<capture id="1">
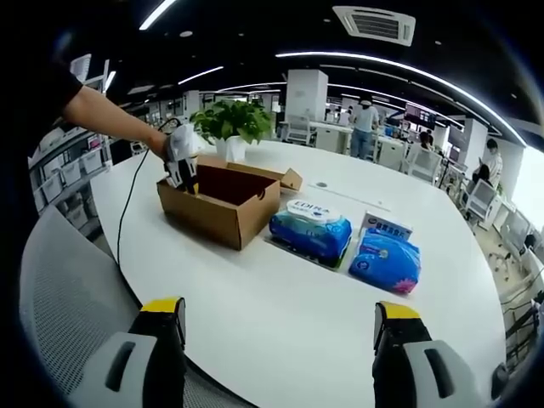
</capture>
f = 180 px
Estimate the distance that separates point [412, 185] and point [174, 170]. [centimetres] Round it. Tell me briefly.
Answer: About 99 cm apart.
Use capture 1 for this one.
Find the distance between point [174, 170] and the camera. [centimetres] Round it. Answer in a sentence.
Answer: It's roughly 34 cm from the lens.
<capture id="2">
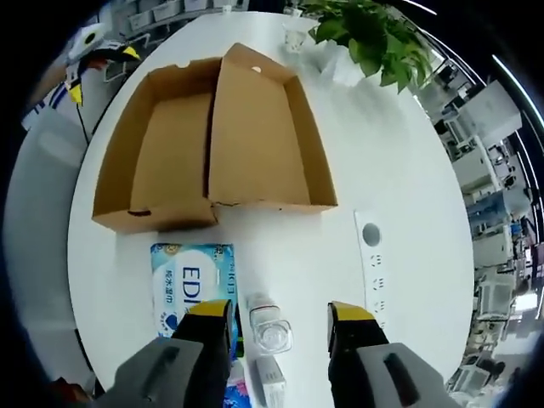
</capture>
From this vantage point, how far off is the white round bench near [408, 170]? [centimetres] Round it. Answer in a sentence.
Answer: Its depth is about 36 cm.
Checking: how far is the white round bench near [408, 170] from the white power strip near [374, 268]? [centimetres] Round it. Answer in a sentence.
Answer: I'd say 28 cm.
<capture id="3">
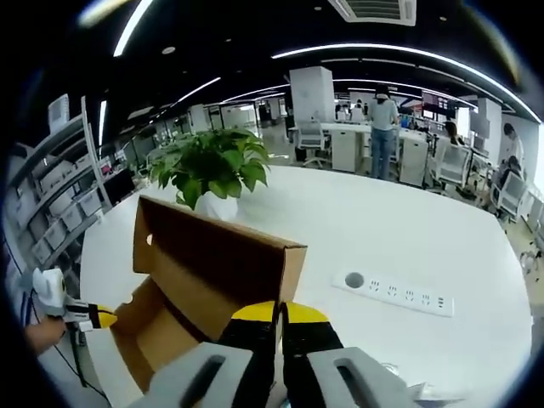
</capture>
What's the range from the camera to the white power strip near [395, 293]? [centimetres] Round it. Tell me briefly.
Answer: 29 cm or so.
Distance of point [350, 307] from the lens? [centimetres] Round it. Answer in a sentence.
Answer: The depth is 29 cm.
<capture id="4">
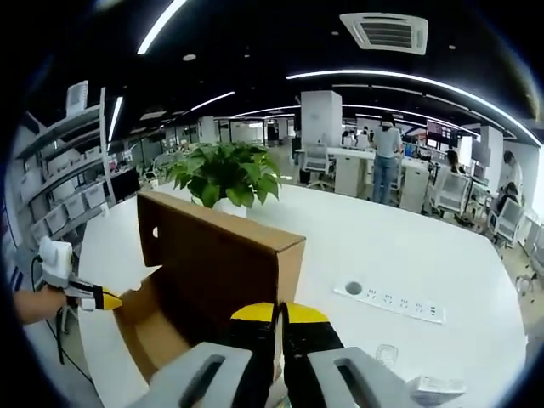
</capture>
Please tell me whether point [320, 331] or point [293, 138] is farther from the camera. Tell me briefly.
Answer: Farther: point [293, 138]
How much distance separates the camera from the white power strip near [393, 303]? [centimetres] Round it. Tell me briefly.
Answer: Close to 31 cm.
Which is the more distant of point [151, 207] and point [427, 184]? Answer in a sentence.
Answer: Point [427, 184] is further away.
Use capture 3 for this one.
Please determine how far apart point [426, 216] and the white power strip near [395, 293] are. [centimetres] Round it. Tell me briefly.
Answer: Best guess: 36 cm.
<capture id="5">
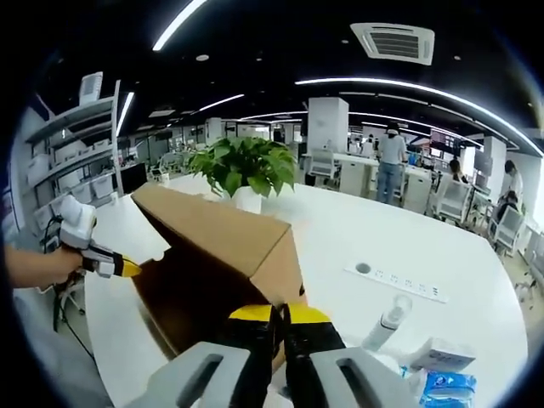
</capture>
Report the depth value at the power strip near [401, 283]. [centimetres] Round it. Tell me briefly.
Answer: Looks like 34 cm.
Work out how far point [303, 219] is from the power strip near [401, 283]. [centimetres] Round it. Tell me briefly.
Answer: Straight line: 40 cm.
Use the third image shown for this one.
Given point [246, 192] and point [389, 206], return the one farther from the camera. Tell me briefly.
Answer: Farther: point [246, 192]
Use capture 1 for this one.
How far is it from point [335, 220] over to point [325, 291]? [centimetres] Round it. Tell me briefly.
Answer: Best guess: 13 cm.
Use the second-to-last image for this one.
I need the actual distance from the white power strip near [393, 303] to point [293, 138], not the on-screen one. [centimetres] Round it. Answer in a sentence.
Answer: They're about 562 cm apart.
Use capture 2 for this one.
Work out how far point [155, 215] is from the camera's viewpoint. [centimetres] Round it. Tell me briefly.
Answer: 15 cm from the camera.
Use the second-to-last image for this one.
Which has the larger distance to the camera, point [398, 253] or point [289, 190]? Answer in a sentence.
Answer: Point [289, 190] is further away.
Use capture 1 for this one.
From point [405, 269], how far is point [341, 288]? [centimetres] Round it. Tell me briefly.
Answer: Looks like 12 cm.
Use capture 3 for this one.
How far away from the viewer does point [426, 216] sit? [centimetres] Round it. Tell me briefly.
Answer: Estimated at 47 cm.
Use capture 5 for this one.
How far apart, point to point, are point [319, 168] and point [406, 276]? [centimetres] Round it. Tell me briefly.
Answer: About 303 cm, straight-line.
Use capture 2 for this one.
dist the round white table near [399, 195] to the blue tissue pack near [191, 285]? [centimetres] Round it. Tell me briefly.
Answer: 40 cm
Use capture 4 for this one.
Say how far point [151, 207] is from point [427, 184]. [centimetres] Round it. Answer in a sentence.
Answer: My estimate is 316 cm.
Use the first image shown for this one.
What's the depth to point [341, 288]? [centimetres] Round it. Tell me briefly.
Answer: 27 cm, roughly.
